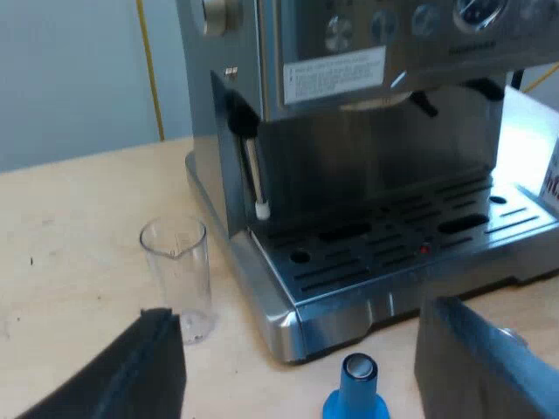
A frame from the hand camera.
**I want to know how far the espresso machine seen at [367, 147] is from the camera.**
51.9 centimeters.

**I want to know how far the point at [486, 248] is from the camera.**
48.9 centimeters.

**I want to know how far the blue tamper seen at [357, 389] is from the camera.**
36.6 centimeters.

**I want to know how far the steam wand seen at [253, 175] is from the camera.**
47.4 centimeters.

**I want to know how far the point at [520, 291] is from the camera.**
52.2 centimeters.

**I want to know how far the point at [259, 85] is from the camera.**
32.6 centimeters.

